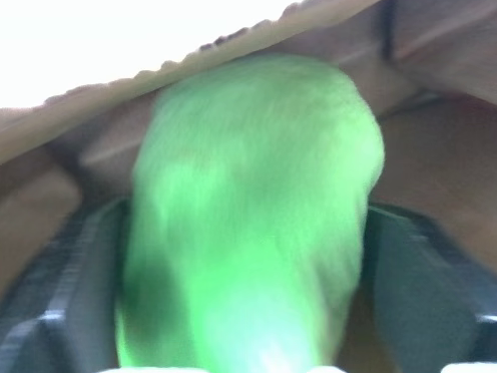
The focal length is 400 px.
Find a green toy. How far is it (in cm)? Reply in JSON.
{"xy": [251, 225], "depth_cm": 7.5}
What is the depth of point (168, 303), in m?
0.075
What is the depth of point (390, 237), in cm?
7.8
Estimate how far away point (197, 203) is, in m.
0.078
